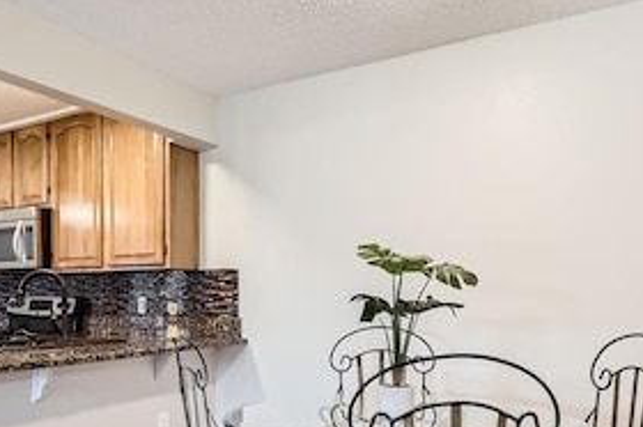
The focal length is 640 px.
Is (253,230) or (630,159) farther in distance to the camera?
(253,230)

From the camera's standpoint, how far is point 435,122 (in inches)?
131

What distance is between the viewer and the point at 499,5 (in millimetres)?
2926

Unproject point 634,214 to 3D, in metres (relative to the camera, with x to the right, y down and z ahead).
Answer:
(1.27, 0.03, 2.86)

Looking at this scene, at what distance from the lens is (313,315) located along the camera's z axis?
3477mm

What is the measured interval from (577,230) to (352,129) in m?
1.22

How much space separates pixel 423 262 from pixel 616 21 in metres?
1.42

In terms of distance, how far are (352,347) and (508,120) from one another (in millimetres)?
1319

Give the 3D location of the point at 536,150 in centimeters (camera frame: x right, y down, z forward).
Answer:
(93, -26, 307)

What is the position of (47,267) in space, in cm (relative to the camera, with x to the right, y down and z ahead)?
(-177, 35, 396)

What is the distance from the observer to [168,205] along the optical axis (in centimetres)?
362

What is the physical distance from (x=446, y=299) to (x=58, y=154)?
255cm

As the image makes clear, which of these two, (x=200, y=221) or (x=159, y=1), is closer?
(x=159, y=1)

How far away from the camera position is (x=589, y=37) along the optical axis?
3.03 metres

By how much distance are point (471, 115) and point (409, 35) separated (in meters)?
0.47

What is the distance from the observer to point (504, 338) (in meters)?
3.01

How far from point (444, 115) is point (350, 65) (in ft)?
1.93

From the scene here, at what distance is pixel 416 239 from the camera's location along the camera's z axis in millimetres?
3276

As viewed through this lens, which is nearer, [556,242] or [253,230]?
[556,242]

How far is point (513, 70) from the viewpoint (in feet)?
10.4

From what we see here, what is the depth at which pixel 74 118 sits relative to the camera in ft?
13.0
